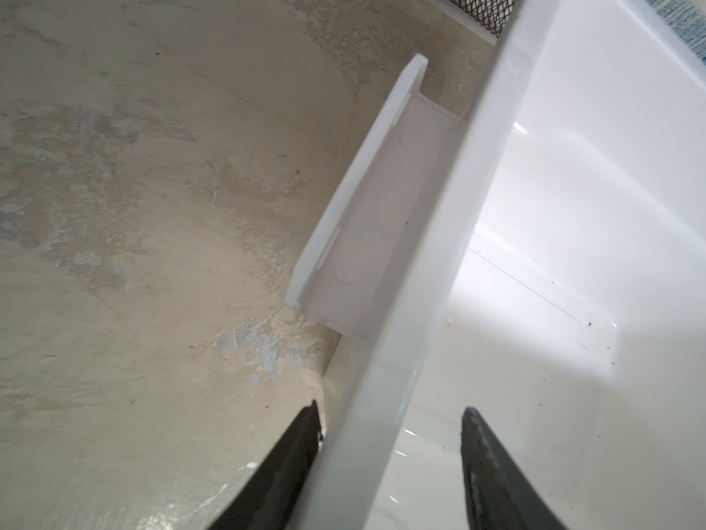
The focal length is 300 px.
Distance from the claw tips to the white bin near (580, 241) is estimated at 22.9 centimetres.
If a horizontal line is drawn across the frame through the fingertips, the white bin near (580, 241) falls above it.
